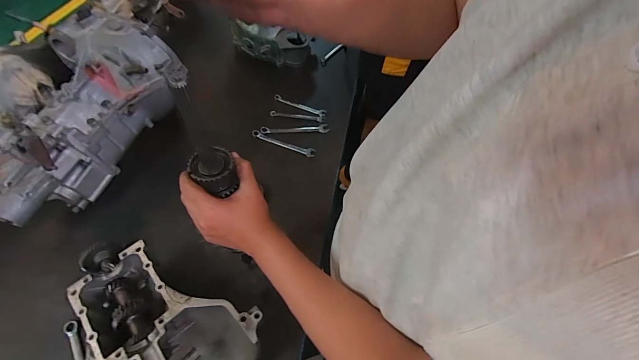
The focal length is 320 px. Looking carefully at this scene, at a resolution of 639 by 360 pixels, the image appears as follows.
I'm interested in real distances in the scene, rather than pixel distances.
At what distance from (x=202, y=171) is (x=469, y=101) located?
319 millimetres

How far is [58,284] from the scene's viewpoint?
0.65m

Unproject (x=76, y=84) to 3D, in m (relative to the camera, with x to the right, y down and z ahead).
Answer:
(-0.527, -0.206, 0.693)

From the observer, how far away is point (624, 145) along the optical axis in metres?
0.12

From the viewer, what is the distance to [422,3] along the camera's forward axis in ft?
1.13

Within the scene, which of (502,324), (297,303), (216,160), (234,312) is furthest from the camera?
(234,312)

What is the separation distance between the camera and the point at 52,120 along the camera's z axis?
2.118ft

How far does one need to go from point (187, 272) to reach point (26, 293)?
1.023 feet

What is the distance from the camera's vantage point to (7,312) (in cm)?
60.2

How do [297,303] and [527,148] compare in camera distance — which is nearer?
[527,148]

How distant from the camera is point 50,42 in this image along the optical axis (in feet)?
2.48

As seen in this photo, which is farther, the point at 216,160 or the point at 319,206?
the point at 319,206

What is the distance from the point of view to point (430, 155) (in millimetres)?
234

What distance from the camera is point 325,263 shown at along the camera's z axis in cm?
74.6

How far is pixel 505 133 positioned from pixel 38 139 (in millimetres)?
745

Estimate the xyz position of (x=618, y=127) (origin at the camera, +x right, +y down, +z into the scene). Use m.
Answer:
(0.120, -0.021, 0.128)

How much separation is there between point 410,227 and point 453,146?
7.0 cm

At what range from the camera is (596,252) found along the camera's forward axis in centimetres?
13.1

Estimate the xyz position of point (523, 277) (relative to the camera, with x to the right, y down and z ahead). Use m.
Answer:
(0.100, 0.048, 0.157)

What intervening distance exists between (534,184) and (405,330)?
0.759ft

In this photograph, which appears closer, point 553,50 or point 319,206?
point 553,50

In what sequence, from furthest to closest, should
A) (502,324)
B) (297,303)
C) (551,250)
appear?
(297,303), (502,324), (551,250)

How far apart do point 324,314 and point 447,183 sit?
21.1 centimetres
